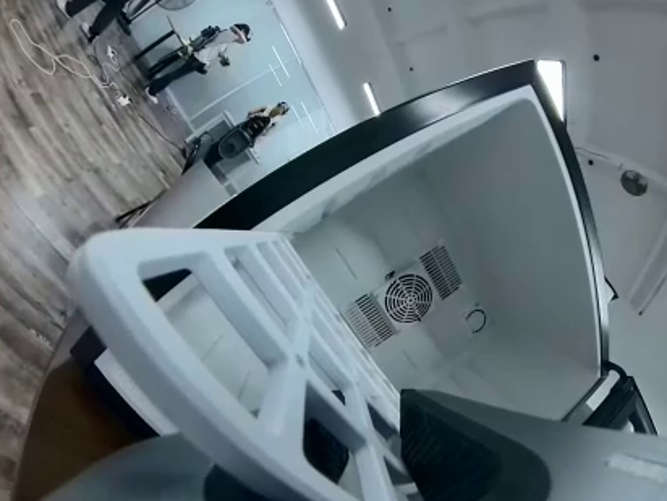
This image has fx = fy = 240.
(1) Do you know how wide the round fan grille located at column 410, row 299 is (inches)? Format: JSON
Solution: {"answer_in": 3}
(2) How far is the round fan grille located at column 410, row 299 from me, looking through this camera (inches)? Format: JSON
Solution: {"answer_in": 15}
